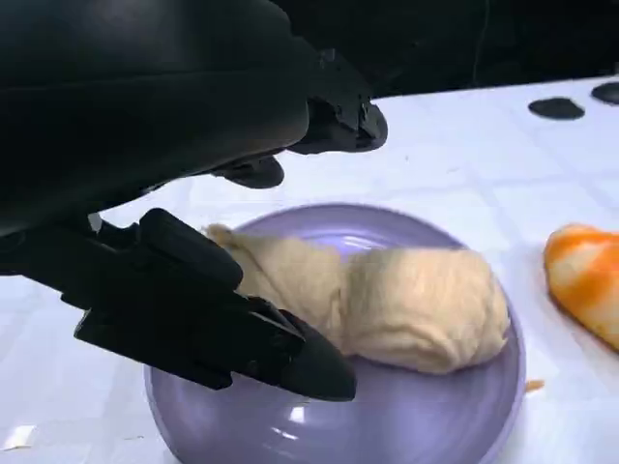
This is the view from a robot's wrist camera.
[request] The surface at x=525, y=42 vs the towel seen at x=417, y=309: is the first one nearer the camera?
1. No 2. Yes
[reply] 1.
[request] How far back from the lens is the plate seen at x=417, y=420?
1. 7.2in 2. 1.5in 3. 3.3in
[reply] 1.
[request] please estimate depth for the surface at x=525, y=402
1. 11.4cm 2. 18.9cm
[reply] 2.
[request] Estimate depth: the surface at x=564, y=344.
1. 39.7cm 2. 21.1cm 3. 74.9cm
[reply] 2.
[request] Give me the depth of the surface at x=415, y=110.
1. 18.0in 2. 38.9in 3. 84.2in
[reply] 1.
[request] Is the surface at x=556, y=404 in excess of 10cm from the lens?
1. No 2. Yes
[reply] 2.
